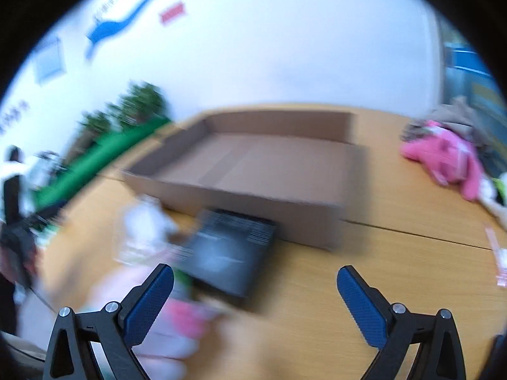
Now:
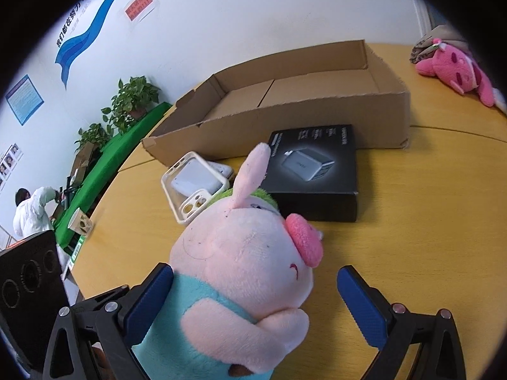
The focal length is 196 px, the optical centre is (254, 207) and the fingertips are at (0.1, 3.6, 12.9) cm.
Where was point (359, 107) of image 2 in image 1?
[289, 210]
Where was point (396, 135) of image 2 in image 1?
[321, 239]
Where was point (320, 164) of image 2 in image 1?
[232, 260]
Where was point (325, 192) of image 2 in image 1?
[222, 288]
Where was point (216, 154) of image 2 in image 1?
[172, 206]
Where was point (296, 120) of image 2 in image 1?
[236, 206]
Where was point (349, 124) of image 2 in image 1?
[278, 222]
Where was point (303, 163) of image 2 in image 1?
[220, 254]
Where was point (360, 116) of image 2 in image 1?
[290, 216]
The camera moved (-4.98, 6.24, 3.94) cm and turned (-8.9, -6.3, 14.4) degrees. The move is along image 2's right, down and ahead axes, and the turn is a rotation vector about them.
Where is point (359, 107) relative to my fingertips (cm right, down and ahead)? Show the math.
Same point in image 1: (289, 210)
Lens distortion: too large to triangulate
Depth ~ 16.1 cm
Right of the camera ~ 10.8 cm
Down from the camera ~ -10.2 cm
Offset = (right, down, depth) - fingertips = (10.8, -10.2, 16.1) - (0.1, 3.6, 12.9) = (10.7, -13.8, 3.2) cm
Between the fingers? no
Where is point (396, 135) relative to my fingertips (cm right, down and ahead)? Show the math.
Same point in image 1: (321, 239)
Lens distortion: too large to triangulate
Depth ~ 17.2 cm
Right of the camera ~ 16.7 cm
Down from the camera ~ -8.3 cm
Offset = (right, down, depth) - fingertips = (16.7, -8.3, 17.2) - (0.1, 3.6, 12.9) = (16.6, -11.9, 4.3) cm
Between the fingers? no
